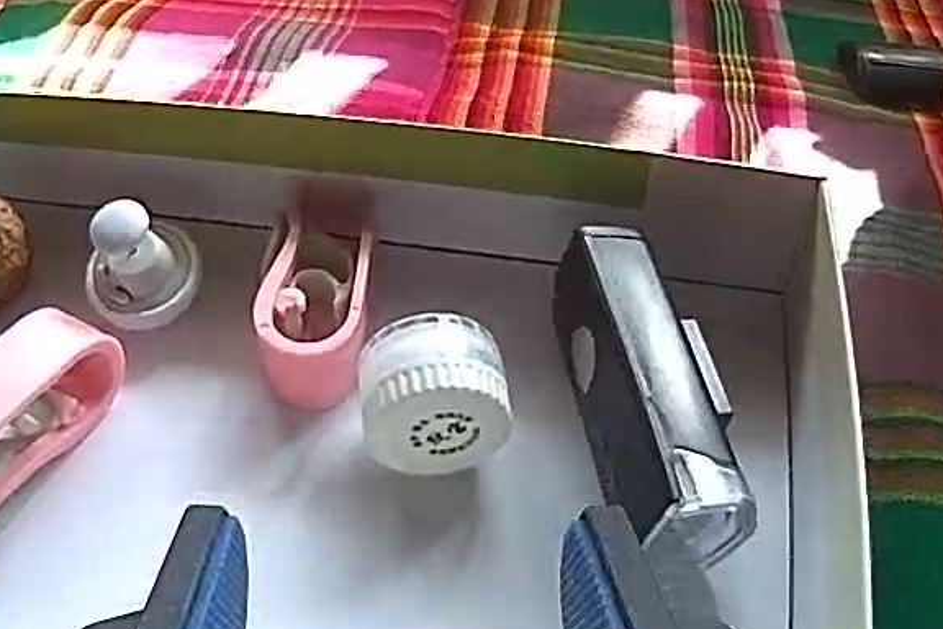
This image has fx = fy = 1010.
What would you say the width of the white ribbed lid is, in inches? Leave out the unit.
Answer: 1.0
